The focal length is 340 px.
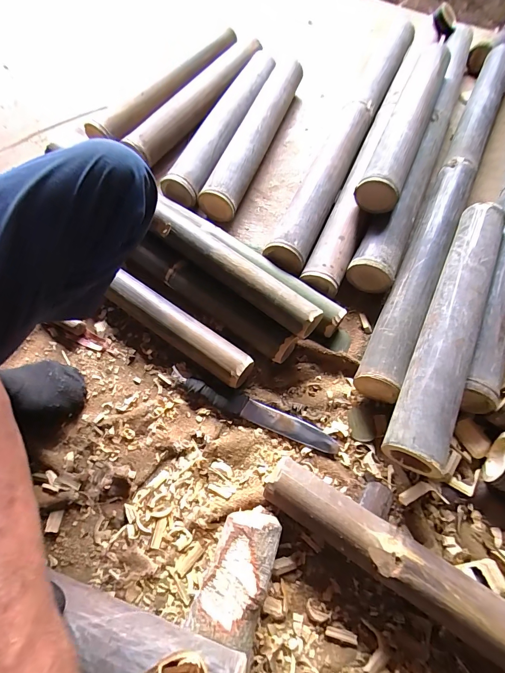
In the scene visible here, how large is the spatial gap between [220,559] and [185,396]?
0.238 m

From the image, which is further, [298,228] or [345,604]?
[298,228]

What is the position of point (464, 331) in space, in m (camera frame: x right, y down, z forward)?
(0.298, -0.007, 0.474)

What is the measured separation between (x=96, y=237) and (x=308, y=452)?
40.4 cm

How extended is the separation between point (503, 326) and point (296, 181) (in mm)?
516

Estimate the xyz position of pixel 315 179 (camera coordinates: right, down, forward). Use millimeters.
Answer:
(124, -308, 660)

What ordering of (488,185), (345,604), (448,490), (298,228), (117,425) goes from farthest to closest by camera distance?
1. (488,185)
2. (298,228)
3. (117,425)
4. (448,490)
5. (345,604)

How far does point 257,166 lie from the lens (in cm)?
74.8

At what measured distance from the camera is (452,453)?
48.2cm

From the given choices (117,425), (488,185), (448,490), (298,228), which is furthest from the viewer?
(488,185)

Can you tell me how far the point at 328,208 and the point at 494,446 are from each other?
494 mm

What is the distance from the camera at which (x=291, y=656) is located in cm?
40.4

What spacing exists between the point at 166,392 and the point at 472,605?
18.41 inches

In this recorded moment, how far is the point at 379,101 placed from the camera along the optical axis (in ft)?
2.660

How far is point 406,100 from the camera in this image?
0.711 meters

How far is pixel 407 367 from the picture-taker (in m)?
0.493

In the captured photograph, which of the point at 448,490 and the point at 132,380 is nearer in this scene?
the point at 448,490

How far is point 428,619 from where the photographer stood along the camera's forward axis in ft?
1.326

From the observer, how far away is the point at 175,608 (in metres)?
0.429

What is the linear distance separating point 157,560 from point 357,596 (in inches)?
10.41

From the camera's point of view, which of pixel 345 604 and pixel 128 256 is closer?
pixel 345 604

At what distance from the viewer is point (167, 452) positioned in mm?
516

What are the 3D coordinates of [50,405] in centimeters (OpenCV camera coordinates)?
(-31.3, 10.8, 52.3)
